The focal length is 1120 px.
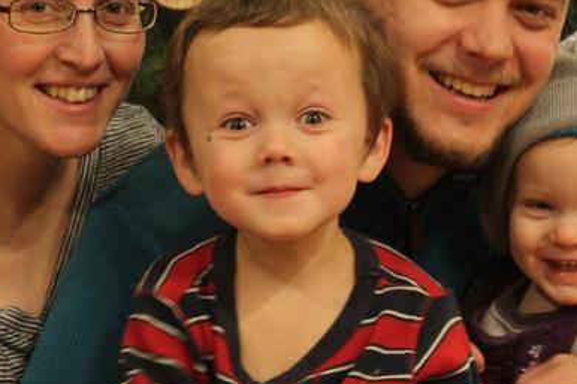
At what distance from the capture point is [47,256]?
157 cm

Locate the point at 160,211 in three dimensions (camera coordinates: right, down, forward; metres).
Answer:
(-0.17, 0.03, 1.48)

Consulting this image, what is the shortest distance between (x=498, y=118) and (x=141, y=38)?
19.0 inches

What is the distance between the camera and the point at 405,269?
1.20m

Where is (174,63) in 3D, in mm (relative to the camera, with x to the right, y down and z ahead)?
(-123, -139, 1196)

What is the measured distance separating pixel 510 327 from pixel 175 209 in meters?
0.46

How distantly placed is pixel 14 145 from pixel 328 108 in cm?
58

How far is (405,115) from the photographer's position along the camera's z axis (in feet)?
4.77

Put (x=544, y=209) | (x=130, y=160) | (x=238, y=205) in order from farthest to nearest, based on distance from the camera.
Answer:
(x=130, y=160) > (x=544, y=209) > (x=238, y=205)

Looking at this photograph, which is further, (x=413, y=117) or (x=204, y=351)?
(x=413, y=117)

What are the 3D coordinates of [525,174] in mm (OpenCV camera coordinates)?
(296, -23, 1398)

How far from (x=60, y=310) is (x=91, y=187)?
26 cm

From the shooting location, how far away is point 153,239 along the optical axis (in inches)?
57.6

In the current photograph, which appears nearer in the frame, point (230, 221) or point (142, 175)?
point (230, 221)

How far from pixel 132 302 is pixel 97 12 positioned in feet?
1.22

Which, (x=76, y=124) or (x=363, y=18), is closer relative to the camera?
(x=363, y=18)

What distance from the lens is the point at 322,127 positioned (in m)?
1.11

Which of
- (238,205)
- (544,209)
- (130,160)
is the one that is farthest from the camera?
(130,160)

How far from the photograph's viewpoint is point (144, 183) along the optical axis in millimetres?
1505

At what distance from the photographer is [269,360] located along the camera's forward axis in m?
1.13

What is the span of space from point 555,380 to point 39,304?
689 millimetres

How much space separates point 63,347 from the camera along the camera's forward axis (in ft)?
4.60

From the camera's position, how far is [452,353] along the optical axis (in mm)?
1132
